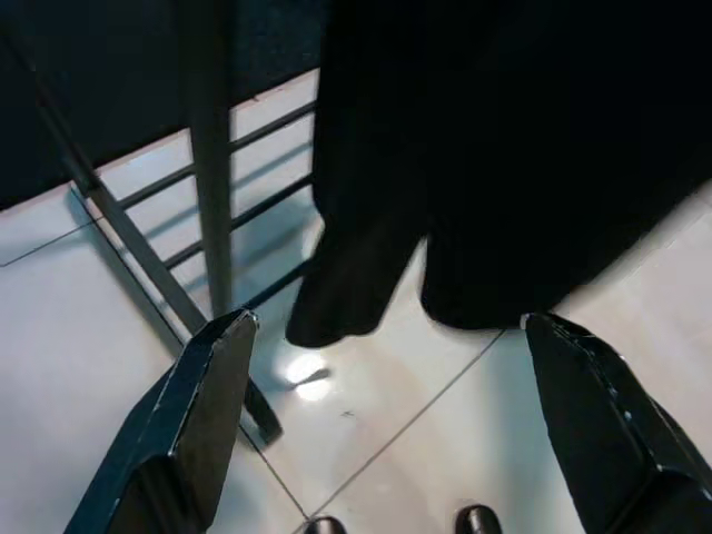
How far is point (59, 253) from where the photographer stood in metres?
0.682

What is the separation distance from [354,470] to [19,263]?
57.3cm

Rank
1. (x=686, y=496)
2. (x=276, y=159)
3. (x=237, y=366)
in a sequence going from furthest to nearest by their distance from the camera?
1. (x=276, y=159)
2. (x=237, y=366)
3. (x=686, y=496)

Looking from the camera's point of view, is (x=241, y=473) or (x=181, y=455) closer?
(x=181, y=455)

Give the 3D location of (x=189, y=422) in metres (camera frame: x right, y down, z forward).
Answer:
(-0.026, 0.024, 0.070)

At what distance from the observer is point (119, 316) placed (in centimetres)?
65.9

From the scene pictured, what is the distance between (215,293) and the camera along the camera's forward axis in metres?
0.370

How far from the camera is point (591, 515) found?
7.8 centimetres

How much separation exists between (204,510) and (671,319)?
1.021m

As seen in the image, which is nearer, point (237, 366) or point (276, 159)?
point (237, 366)

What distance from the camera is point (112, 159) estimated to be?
0.769 meters

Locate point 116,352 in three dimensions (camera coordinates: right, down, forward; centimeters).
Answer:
(-34.3, 12.4, 63.9)

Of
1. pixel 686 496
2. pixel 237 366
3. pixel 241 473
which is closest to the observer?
pixel 686 496

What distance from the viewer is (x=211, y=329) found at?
95 millimetres

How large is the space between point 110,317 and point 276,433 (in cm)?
29.8

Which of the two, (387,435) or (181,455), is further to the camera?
(387,435)

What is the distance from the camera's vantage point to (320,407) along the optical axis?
0.668 meters

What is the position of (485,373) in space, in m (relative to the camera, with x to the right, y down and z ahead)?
(0.209, 0.180, 0.751)

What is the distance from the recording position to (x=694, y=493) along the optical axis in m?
0.063

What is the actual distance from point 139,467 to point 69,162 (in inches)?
27.93

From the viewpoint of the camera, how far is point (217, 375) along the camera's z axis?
8.3 centimetres
